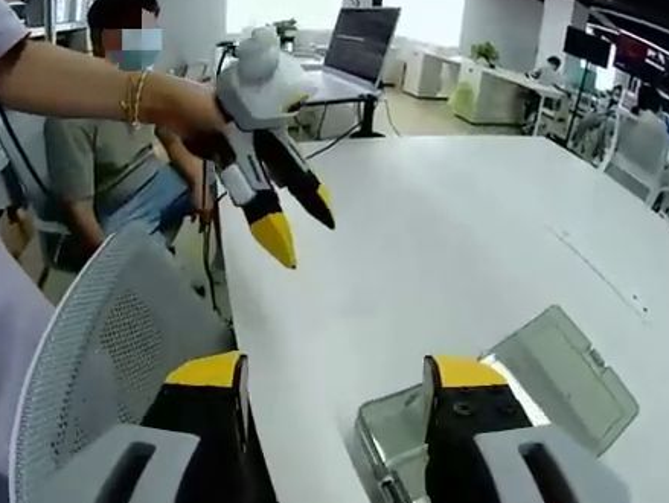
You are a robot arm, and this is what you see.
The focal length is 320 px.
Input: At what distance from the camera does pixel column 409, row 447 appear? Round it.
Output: I'd estimate 21 cm.
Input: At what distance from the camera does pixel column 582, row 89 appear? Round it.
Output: I'd estimate 257 cm.
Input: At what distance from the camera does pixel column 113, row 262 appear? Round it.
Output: I'd estimate 20 cm.
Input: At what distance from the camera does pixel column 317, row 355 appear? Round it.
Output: I'd estimate 32 cm.
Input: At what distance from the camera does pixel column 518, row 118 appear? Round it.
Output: I'd estimate 355 cm.
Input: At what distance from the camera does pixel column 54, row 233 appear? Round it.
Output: I'd estimate 71 cm.
